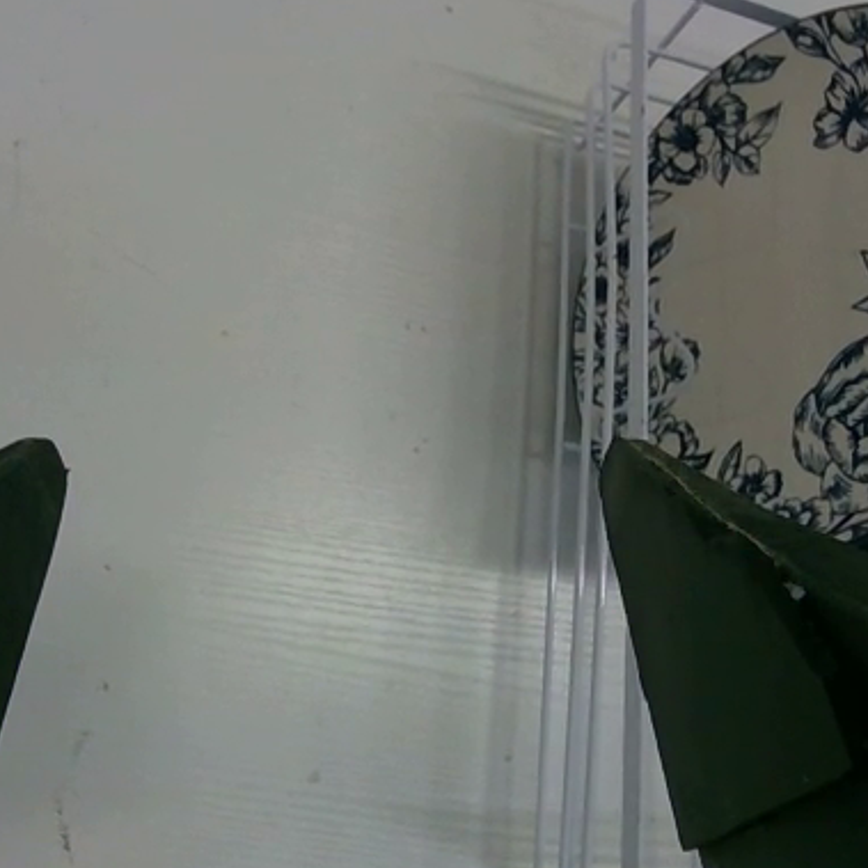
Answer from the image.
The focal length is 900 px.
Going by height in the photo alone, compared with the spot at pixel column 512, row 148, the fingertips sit lower.
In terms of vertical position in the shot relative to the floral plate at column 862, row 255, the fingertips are further down.
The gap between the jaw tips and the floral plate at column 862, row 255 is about 24.7 cm.
